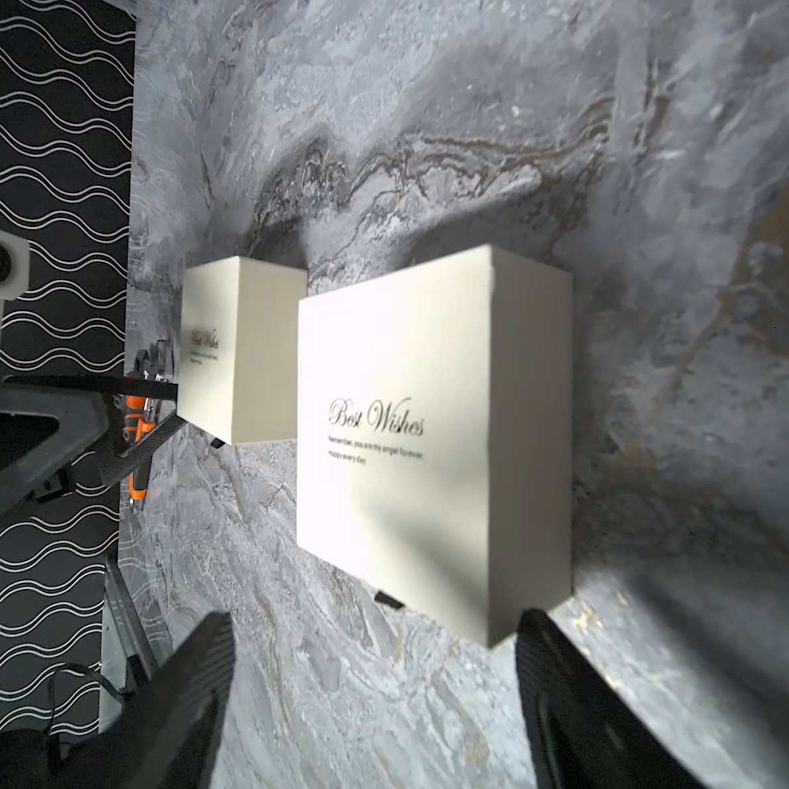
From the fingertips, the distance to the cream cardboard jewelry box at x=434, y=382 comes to 5.4 cm.
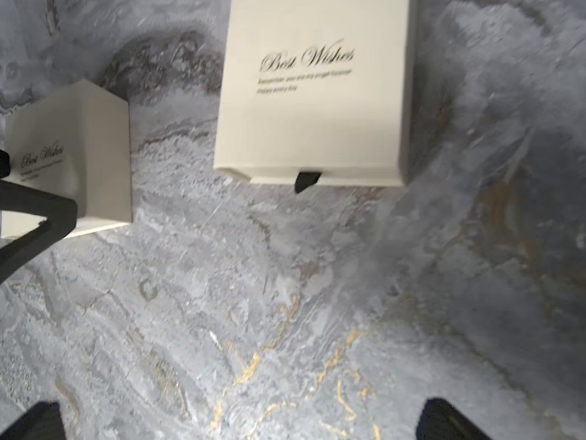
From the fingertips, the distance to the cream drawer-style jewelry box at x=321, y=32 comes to 13.7 cm.
